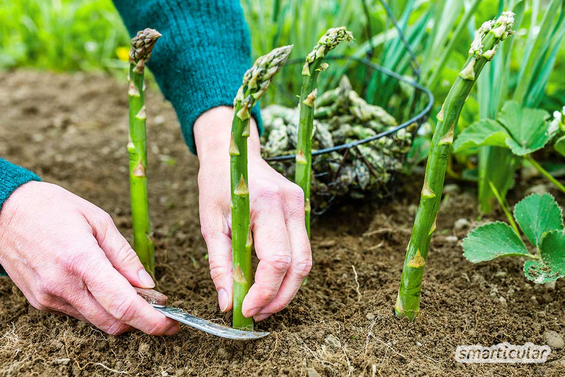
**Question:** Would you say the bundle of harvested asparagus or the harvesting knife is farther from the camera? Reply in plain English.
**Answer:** The bundle of harvested asparagus is further.

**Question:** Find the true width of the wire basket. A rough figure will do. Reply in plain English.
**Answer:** It's about 171 millimeters across.

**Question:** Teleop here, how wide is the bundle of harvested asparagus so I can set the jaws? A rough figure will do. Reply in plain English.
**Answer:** 148 millimeters

